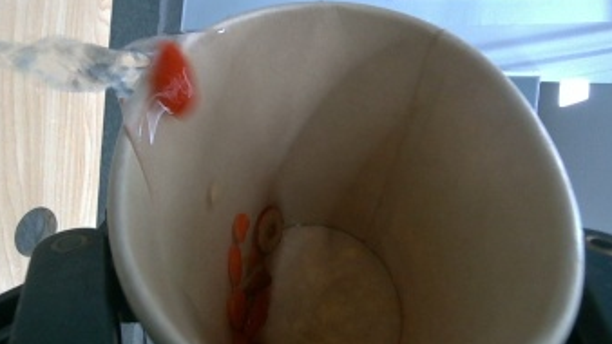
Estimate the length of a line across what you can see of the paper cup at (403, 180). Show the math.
Real span ≈ 7.9 cm
Endpoints: (111, 180), (569, 180)
Span in the image = 569 - 111 = 458 px
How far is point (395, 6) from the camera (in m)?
1.34
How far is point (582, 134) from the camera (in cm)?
158.4
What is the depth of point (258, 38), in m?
0.09
